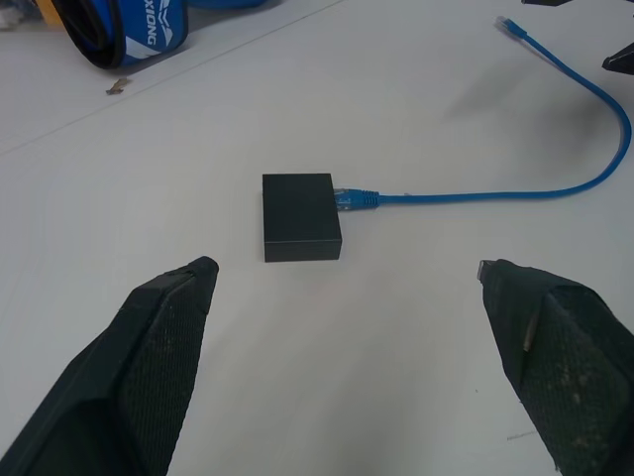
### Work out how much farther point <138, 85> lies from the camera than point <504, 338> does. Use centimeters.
24.0 centimetres farther.

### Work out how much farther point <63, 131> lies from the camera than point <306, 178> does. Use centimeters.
4.7 centimetres farther.

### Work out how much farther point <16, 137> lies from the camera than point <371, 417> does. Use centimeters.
11.9 centimetres farther.

